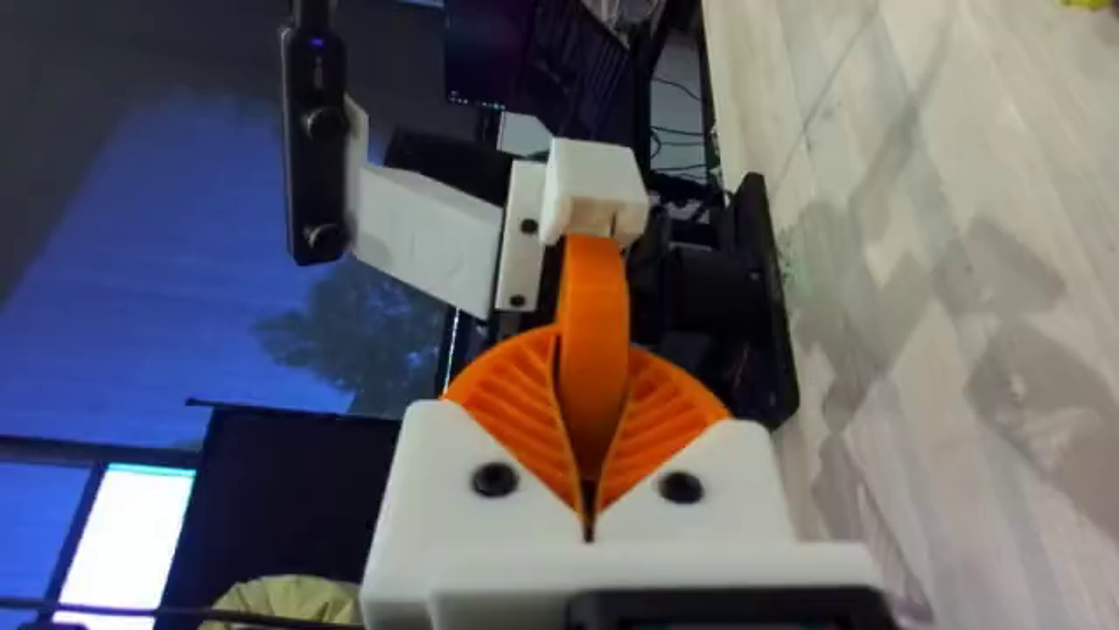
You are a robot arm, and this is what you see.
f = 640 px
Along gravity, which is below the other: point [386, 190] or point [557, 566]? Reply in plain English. It's point [557, 566].
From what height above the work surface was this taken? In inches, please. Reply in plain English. It's 7.9 in up.
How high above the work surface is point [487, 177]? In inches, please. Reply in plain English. It's 8.2 in up.
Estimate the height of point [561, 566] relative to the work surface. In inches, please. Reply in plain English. Its height is 7.3 in.
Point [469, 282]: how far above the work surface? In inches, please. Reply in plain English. It's 8.2 in up.
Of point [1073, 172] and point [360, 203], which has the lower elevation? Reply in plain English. It's point [1073, 172].
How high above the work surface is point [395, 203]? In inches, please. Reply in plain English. Its height is 9.9 in.
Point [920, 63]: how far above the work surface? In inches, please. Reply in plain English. It's 0.0 in up.
